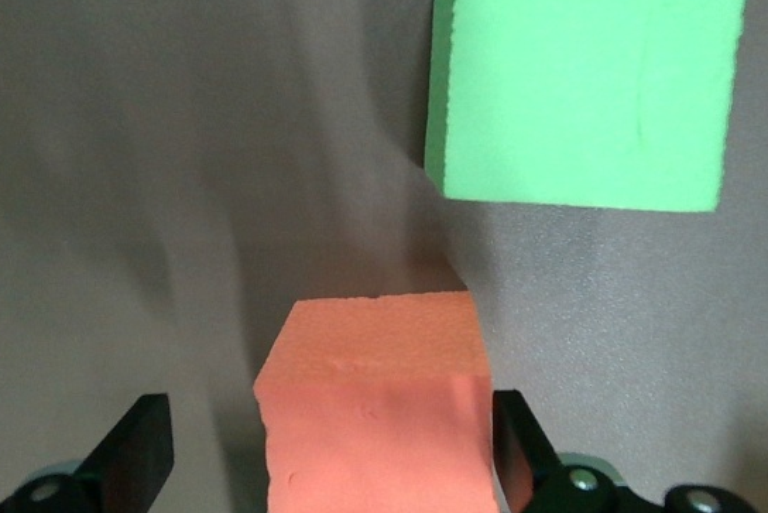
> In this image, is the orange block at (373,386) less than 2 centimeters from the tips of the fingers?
Nope
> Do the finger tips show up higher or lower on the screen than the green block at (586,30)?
In the photo, the finger tips appear lower than the green block at (586,30).
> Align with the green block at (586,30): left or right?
Looks like right.
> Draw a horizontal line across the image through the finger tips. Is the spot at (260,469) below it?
Yep.
